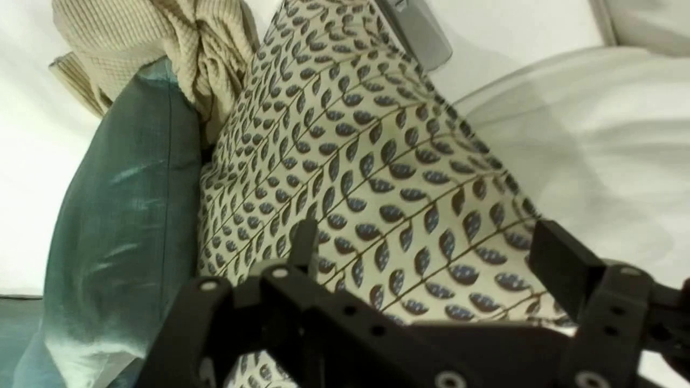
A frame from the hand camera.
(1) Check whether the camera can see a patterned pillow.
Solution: Yes
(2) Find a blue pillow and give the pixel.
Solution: <123, 216>
